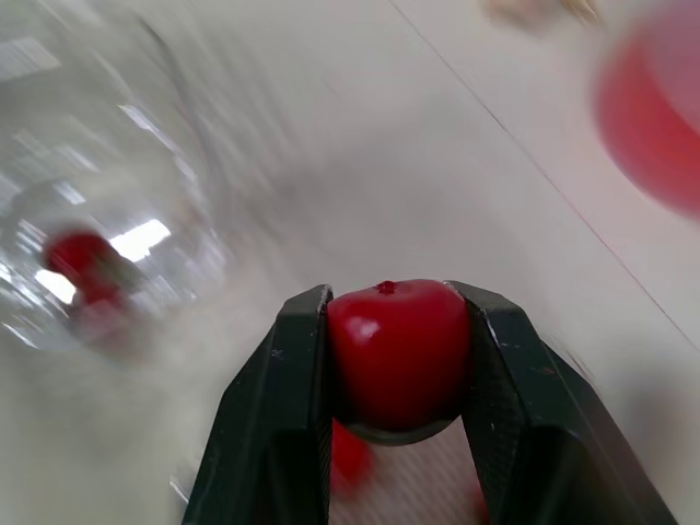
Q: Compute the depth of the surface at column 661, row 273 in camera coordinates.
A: 26.4 cm
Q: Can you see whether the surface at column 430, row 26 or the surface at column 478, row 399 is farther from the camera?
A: the surface at column 430, row 26
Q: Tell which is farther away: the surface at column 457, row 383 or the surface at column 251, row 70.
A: the surface at column 251, row 70
